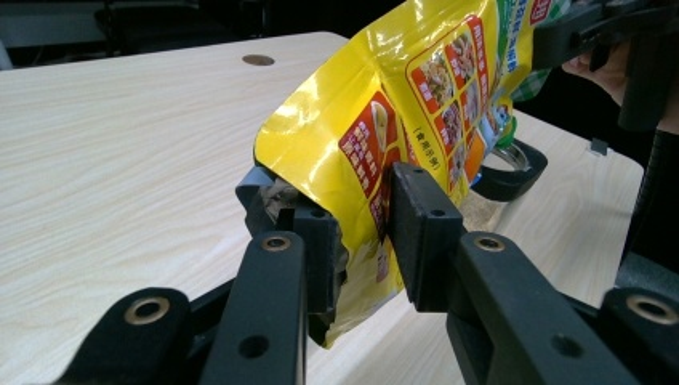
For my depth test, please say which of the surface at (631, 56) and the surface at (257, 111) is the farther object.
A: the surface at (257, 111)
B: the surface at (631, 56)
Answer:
A
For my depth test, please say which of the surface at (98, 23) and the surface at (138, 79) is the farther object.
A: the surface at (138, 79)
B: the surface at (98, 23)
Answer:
B
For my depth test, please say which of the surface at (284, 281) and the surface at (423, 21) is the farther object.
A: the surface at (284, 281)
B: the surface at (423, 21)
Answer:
B
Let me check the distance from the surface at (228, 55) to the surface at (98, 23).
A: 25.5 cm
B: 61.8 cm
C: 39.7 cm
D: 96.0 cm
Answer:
D
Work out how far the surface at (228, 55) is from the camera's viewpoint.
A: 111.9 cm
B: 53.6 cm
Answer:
B
